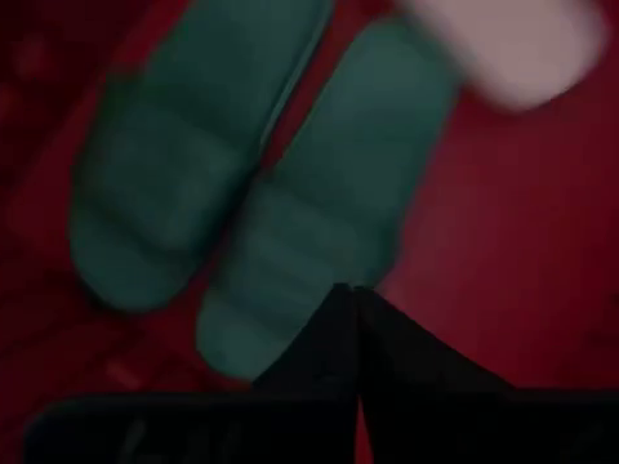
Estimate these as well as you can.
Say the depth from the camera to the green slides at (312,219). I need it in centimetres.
24.1 cm from the camera.
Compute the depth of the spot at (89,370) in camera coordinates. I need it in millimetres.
It's roughly 230 mm from the lens.
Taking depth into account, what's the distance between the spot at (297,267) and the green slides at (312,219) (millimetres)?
29 mm or so.
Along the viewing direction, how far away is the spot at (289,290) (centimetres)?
Approximately 23.6 cm.
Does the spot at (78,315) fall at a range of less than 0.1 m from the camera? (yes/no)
No
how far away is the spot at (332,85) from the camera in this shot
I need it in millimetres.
260 mm or so.
